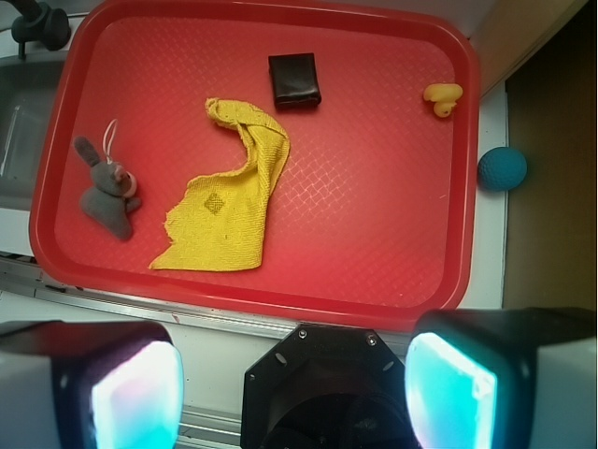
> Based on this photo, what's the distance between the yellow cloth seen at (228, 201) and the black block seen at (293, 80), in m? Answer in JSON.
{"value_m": 0.125}
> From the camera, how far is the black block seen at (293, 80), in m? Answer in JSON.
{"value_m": 0.277}
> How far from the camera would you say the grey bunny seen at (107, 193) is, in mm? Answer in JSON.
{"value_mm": 263}
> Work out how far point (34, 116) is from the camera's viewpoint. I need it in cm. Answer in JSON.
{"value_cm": 30.7}
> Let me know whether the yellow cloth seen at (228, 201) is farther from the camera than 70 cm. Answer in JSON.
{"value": false}
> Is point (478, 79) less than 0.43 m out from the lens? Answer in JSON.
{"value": true}
